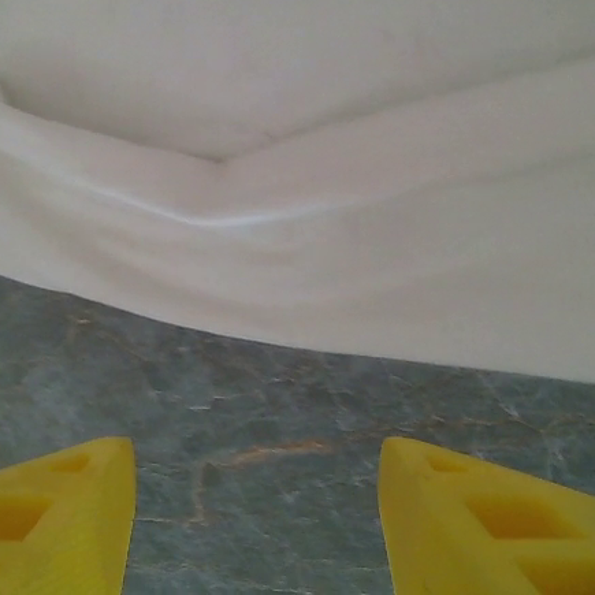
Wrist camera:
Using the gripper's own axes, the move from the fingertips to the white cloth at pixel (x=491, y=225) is 3 inches to the right, 1 inch up and 3 inches forward.
